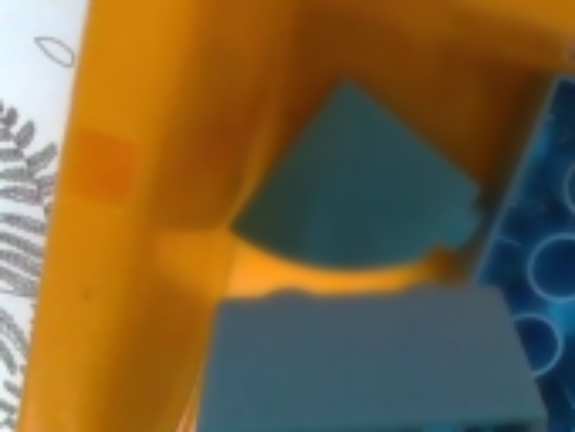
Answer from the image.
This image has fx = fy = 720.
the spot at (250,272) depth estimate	151 mm
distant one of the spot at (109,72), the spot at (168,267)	the spot at (168,267)
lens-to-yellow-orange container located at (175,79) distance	73 mm
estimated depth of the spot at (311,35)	140 mm
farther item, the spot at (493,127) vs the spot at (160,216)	the spot at (493,127)
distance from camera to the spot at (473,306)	79 mm
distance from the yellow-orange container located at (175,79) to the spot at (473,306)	40 mm
